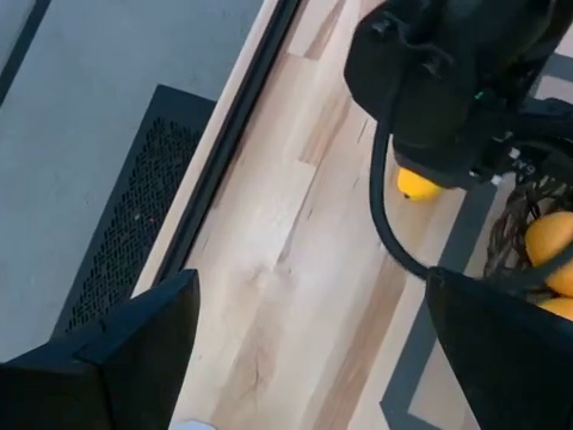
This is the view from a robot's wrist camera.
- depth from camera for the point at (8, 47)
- About 63.0 inches.
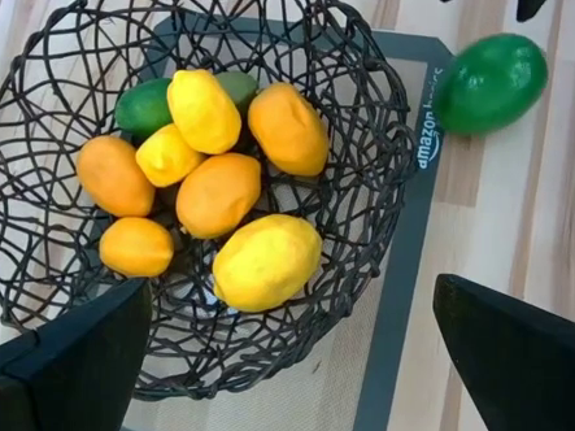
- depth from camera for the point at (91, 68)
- About 16.9 inches.
